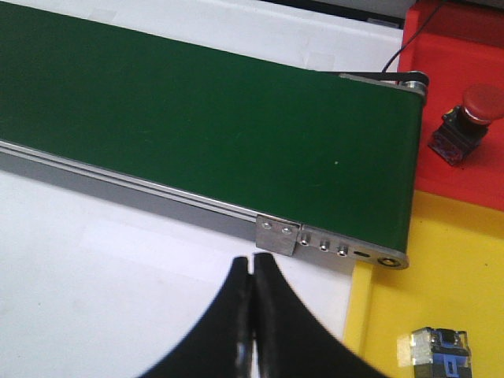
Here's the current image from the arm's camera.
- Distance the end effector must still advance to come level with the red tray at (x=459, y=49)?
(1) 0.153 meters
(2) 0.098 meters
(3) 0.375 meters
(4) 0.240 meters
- (3) 0.375 meters
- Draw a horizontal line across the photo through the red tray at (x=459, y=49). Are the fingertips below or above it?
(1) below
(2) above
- (1) below
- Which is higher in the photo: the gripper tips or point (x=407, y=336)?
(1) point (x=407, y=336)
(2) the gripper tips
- (2) the gripper tips
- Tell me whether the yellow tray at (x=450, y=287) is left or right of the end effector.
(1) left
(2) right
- (2) right
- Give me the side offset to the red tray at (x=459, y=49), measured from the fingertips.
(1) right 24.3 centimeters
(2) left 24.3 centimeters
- (1) right 24.3 centimeters
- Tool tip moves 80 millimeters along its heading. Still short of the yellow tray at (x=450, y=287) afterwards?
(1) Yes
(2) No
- (1) Yes
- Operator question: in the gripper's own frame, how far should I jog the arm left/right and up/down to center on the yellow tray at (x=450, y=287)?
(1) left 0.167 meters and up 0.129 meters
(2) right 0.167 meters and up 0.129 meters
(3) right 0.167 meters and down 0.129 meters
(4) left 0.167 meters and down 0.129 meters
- (3) right 0.167 meters and down 0.129 meters
